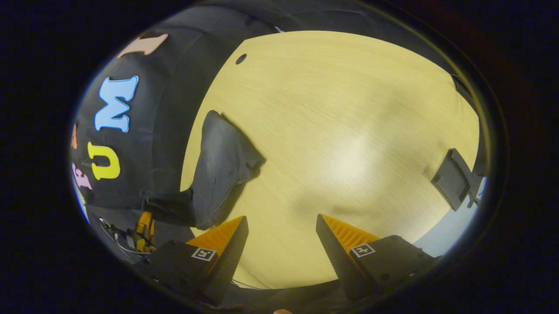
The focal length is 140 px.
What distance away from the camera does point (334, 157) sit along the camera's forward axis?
0.537 feet

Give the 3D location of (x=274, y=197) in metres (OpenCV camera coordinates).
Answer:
(-0.009, 0.067, 0.215)

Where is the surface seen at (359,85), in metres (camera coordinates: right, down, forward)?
(0.107, -0.116, 0.141)

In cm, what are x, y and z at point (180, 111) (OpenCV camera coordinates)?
(-45.9, -25.5, 48.0)

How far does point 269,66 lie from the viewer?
0.246m

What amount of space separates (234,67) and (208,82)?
22.6 centimetres

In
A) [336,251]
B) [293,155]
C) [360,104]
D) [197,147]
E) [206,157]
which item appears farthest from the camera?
[197,147]

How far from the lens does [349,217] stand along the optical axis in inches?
5.67

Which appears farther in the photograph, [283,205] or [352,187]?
[283,205]

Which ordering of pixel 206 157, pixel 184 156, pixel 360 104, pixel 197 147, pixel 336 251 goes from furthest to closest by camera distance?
pixel 184 156, pixel 197 147, pixel 206 157, pixel 360 104, pixel 336 251

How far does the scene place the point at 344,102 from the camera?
0.156 m

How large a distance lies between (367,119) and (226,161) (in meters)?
0.239

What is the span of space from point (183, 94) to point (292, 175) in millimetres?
625

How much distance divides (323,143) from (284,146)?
0.201ft

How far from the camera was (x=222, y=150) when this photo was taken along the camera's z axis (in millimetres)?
256

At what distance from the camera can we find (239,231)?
0.116 m

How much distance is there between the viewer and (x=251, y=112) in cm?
26.4

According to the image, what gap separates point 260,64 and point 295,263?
0.489m

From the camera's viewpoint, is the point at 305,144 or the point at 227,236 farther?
the point at 305,144

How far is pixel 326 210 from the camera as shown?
0.164 m

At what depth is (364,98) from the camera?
0.138 meters

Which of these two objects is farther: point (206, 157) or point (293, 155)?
point (206, 157)
